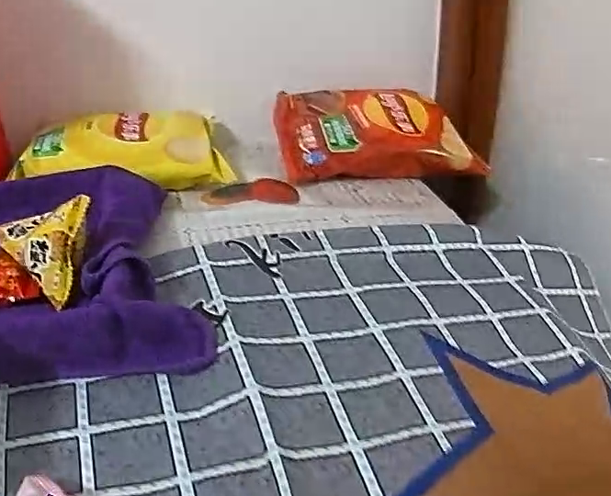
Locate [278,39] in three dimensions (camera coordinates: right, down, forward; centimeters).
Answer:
(-1.5, -21.3, 55.0)

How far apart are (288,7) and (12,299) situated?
39.0cm

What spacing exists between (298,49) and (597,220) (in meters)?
0.322

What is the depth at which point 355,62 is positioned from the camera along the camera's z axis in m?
0.584

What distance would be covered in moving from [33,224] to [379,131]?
12.68 inches

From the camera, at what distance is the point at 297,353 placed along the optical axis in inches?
11.83

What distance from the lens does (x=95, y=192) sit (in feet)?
1.386

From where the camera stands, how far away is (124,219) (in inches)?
14.35

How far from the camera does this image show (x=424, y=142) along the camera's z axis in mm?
534

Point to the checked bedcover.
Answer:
(368, 375)

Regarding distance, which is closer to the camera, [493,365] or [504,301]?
[493,365]

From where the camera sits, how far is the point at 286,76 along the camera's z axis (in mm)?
571

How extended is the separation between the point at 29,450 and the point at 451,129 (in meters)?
0.476

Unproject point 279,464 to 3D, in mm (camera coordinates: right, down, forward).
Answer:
(-9, 93, 234)

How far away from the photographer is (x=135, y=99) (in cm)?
53.4

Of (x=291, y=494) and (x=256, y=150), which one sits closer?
(x=291, y=494)

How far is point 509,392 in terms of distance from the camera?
29.3cm

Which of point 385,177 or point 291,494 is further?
point 385,177
